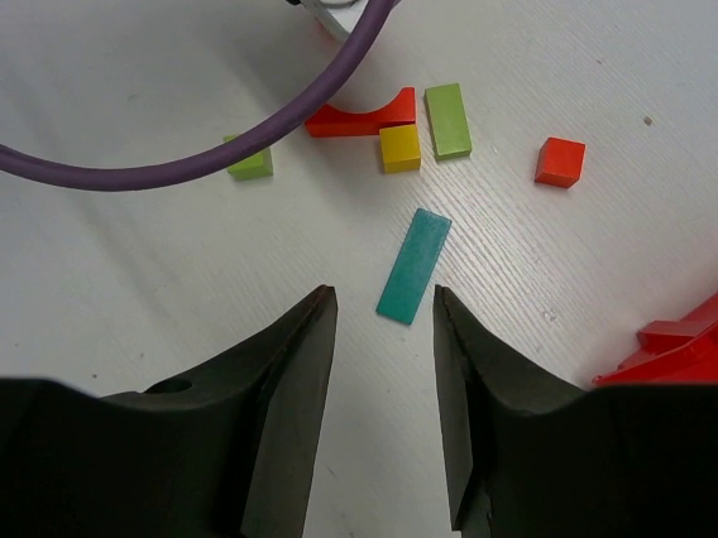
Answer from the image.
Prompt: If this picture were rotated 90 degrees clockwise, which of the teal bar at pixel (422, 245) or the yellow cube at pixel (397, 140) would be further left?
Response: the teal bar

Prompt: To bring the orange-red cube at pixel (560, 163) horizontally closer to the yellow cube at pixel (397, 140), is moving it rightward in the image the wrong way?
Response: yes

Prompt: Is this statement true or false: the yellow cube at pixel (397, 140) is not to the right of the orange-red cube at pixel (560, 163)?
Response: true

